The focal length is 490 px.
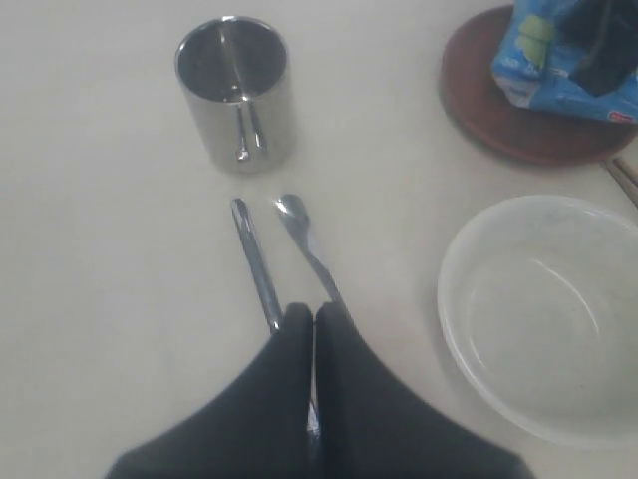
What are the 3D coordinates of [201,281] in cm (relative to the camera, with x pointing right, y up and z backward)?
(-7.4, -4.2, -31.7)

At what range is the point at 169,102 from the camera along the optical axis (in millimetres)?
388

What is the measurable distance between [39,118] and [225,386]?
255mm

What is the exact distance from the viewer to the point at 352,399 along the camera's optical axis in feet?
0.241

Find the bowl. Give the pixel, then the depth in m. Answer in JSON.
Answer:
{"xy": [455, 298], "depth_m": 0.274}

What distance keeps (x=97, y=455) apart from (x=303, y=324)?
0.230 m

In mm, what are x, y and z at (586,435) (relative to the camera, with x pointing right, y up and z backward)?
(123, -100, -227)

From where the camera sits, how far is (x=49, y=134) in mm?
374

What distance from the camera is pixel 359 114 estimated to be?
1.254 feet

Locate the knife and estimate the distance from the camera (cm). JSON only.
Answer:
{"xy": [255, 258], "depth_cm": 31.8}

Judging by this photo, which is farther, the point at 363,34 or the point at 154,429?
the point at 363,34

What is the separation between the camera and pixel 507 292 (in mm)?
300

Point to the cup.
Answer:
(236,95)

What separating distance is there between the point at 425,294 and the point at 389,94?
0.551 ft

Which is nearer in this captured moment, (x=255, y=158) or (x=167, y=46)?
(x=255, y=158)

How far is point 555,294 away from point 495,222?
0.064m

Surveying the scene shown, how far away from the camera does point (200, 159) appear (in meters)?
0.362

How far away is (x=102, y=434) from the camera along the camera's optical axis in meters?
0.275

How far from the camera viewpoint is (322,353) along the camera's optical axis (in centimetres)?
9.5

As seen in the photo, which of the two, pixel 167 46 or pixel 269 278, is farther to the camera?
pixel 167 46
